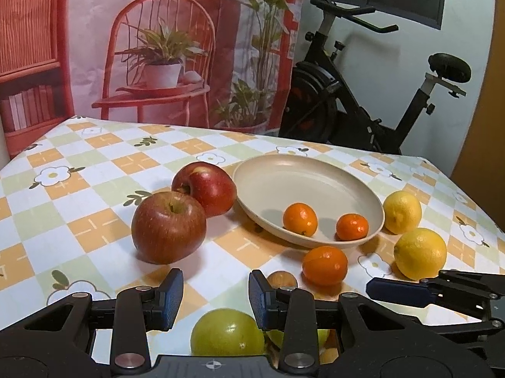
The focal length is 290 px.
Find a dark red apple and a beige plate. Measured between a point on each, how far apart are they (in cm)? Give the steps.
Dark red apple: pixel (169, 226), depth ≈ 22.9 cm
Beige plate: pixel (270, 183), depth ≈ 38.3 cm
Difference in the image plane ≈ 12.1 cm
Depth difference = 38.3 - 22.9 = 15.4 cm
Distance = sqrt(difference in the image plane^2 + depth difference^2) = sqrt(12.1^2 + 15.4^2) = 19.6 cm
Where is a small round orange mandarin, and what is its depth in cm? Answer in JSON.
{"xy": [300, 219], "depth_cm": 28.2}
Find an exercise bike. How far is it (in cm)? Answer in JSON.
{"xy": [311, 117], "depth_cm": 139.0}
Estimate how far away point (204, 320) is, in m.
0.170
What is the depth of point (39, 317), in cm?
7.7
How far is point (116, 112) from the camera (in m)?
0.850
